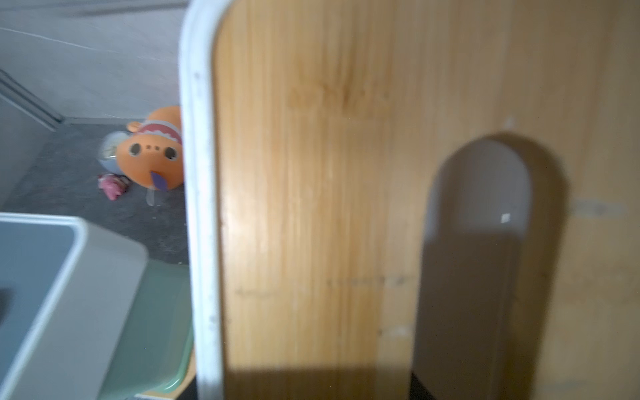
| distance from camera to pixel column 501, row 86 | 5.5 centimetres |
| range to pixel column 74, row 85 | 52.0 centimetres |
| 3D dist pixel column 325, row 125 to pixel column 501, row 86 | 4.5 centimetres |
| pixel column 62, row 91 to pixel column 133, row 262 dist | 64.4 centimetres |
